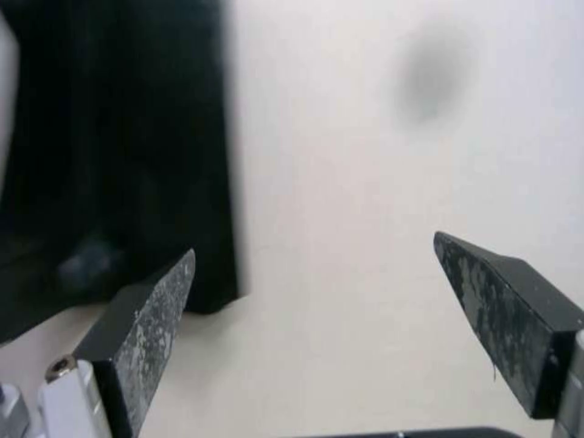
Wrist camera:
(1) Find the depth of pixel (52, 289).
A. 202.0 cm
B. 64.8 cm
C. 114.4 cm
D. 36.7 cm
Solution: D.
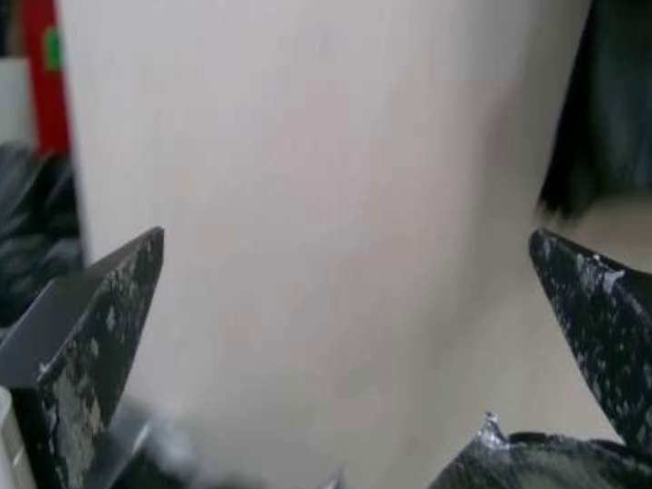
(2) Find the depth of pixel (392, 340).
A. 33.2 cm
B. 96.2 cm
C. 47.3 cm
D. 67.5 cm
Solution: C.
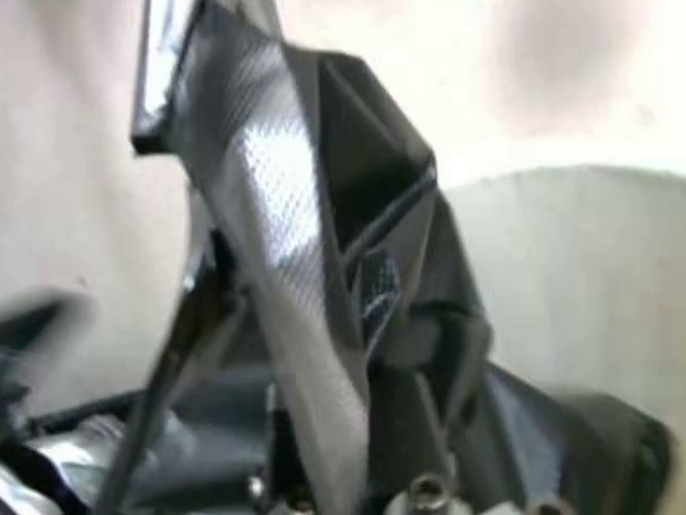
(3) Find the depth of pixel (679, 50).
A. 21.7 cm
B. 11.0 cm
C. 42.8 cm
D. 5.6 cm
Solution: C.
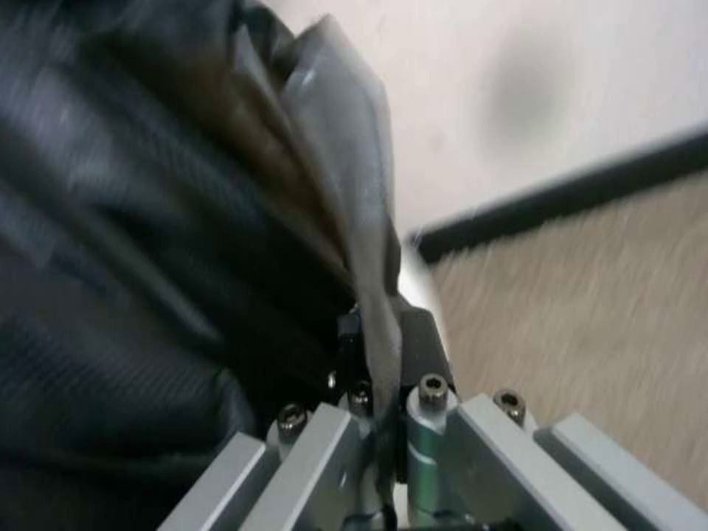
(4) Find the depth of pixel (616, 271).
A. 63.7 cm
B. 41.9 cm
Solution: B.
